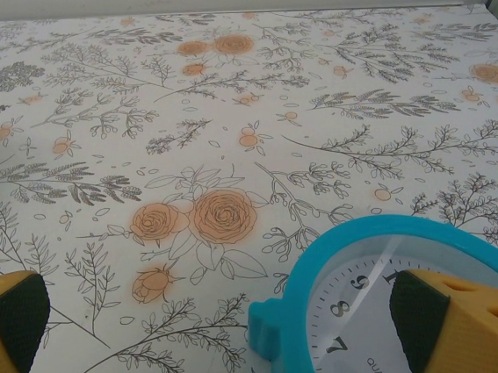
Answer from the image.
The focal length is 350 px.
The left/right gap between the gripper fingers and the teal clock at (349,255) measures 5.7cm right.
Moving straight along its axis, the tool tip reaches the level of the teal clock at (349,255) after 4.8cm.
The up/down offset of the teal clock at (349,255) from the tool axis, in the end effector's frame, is 3.1cm down.
